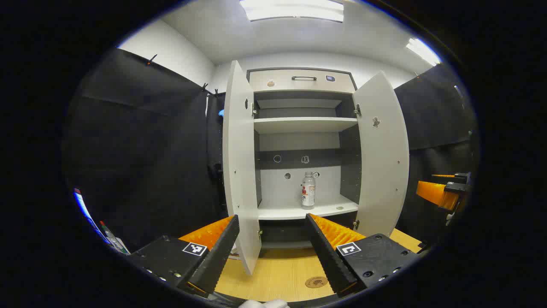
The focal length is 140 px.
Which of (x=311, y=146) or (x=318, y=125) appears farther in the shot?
(x=311, y=146)

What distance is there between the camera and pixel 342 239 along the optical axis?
3.29 inches

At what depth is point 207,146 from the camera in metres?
1.07

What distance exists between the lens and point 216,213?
107.6 centimetres

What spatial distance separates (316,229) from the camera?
0.11 metres

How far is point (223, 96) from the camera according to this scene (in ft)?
3.63

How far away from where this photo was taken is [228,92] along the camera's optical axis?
275mm

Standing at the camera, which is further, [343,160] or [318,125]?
[343,160]

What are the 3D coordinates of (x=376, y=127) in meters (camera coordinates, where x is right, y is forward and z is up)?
(0.347, 0.376, 0.115)

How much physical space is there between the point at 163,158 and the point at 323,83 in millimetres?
969

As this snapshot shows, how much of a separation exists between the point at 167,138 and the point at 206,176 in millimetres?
496

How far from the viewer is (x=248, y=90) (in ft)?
1.38

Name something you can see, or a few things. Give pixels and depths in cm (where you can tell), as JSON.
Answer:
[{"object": "wooden tabletop", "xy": [277, 273]}, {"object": "handle", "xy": [304, 78], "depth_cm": 49.9}, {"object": "round brown coaster", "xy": [316, 282]}, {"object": "clear bottle", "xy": [307, 190]}]

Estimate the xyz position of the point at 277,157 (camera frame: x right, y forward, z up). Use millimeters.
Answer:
(4, 752, -4)

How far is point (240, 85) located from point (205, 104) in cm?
90.5

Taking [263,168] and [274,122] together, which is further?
[263,168]

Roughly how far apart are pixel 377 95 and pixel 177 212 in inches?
48.70

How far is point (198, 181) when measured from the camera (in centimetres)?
92.4
